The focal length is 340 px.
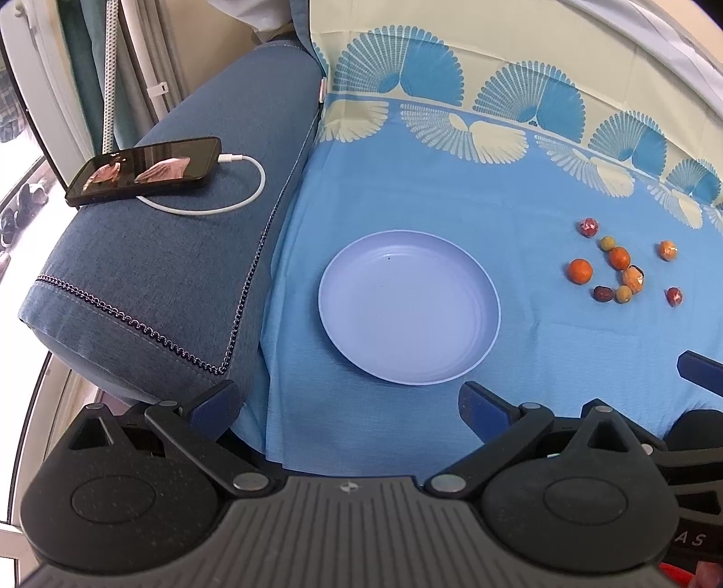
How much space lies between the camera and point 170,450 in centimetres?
7.0

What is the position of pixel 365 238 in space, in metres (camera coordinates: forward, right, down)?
(0.396, 0.016, -0.076)

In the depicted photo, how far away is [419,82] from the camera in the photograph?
1.837ft

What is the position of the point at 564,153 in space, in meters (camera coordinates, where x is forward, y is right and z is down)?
(0.571, 0.464, -0.324)

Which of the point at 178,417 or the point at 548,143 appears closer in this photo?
the point at 178,417

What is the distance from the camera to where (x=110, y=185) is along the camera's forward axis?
0.780 feet

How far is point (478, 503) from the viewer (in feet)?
0.18

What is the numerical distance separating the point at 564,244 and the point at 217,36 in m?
0.98

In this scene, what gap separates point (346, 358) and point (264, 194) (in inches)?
8.21

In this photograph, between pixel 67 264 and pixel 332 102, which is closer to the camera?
pixel 67 264

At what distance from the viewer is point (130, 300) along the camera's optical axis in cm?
20.7

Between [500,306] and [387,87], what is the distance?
48.9 centimetres

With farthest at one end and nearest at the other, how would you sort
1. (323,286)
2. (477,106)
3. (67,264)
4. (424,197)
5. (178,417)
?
(477,106) → (424,197) → (323,286) → (67,264) → (178,417)

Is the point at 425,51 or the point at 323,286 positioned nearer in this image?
the point at 323,286

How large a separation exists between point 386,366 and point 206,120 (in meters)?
0.35

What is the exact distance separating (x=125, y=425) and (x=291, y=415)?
0.23m

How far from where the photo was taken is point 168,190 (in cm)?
25.3

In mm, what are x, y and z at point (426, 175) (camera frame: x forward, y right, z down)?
(515, 123, -207)

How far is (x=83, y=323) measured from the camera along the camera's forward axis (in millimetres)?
183

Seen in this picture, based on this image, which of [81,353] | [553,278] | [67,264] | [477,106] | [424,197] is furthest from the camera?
[477,106]

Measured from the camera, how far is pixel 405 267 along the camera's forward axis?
1.313 ft

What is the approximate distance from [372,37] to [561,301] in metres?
0.57

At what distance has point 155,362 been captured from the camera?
0.21 m
